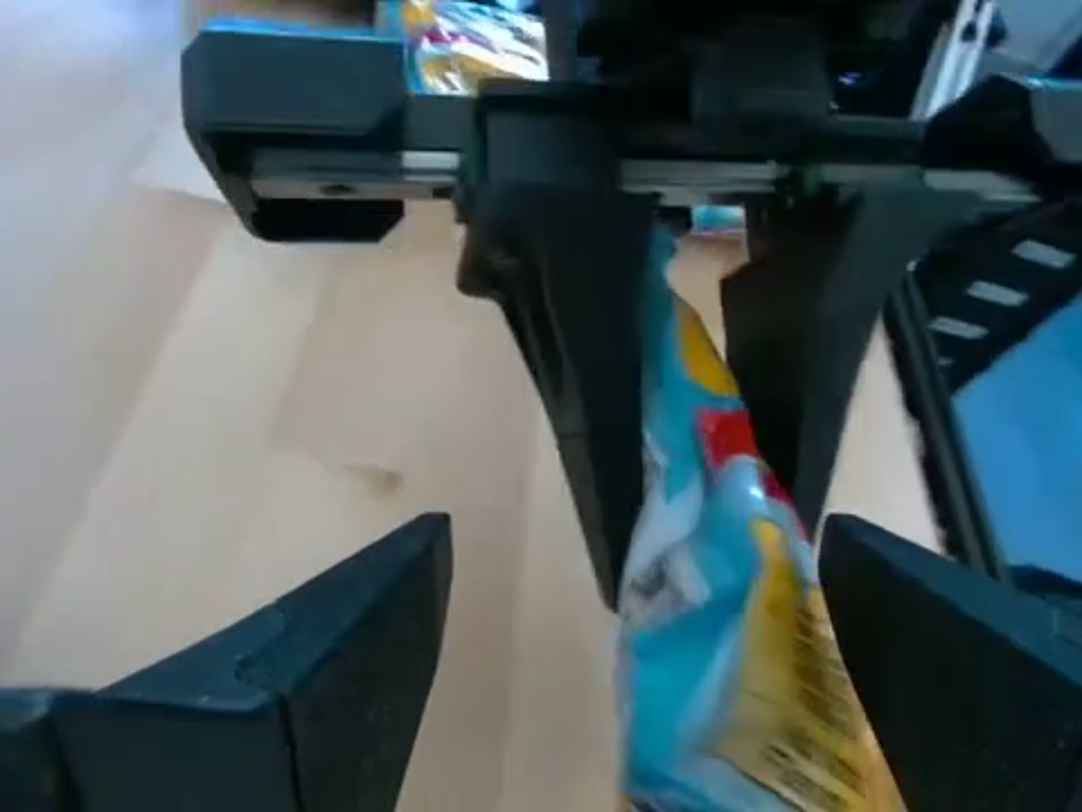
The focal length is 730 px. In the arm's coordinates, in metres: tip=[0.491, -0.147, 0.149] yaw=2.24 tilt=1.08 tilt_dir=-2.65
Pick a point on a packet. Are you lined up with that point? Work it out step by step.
Packet: pixel (726, 610)
Where the gripper would land if lowered straight down: (453, 776)
Error right in the image ≈ 0.014 m
Error up in the image ≈ -0.010 m (measured parallel to the ground, though from here the point appears above the landing spot)
Image right, in the arm's axes = (cos(yaw), sin(yaw)) = (cos(2.24), sin(2.24)) = (-0.620, 0.784)
Image up, in the arm's axes = (-sin(yaw), cos(yaw)) = (-0.784, -0.620)
Move = error right × image right + error up × image up = 0.014 × (-0.620, 0.784) + (-0.010) × (-0.784, -0.620) = (-0.001, 0.017) m
Goal = tip + move = (0.491, -0.147) + (-0.001, 0.017) = (0.490, -0.130) m
Length of the move = √((-0.001)² + 0.017²) = 0.017 m
Lined up (within 0.02 m)? 0.017 < 0.02, so yes
